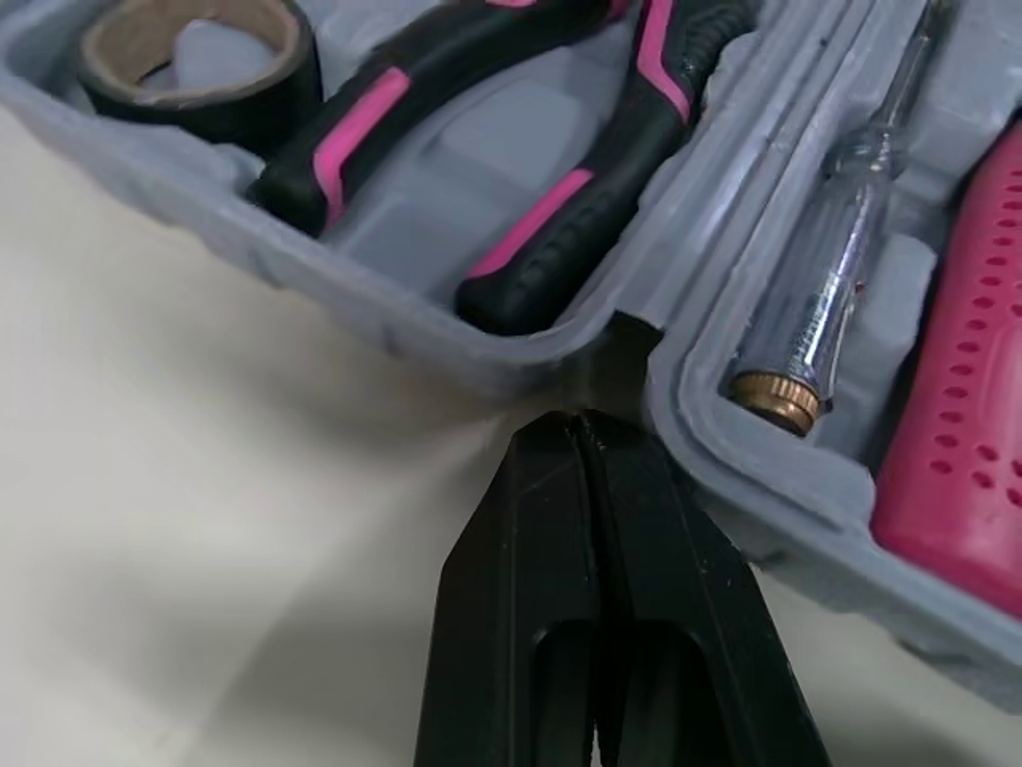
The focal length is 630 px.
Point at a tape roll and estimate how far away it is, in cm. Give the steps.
Location: (257, 112)
Opposite edges: (79, 78), (320, 78)
Apparent span = 320 − 79 = 241 px
Physical span ≈ 4.2 cm
Distance = focal length × physical span ÷ apparent span = 630 × 4.2 ÷ 241 = 11.0 cm
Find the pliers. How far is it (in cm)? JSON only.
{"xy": [463, 40], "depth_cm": 12.4}
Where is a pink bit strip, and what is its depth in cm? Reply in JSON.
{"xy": [392, 87], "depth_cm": 11.4}
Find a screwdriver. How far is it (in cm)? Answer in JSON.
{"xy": [789, 355], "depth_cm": 9.9}
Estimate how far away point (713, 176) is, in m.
0.11
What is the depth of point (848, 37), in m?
0.13
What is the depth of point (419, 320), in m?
0.09
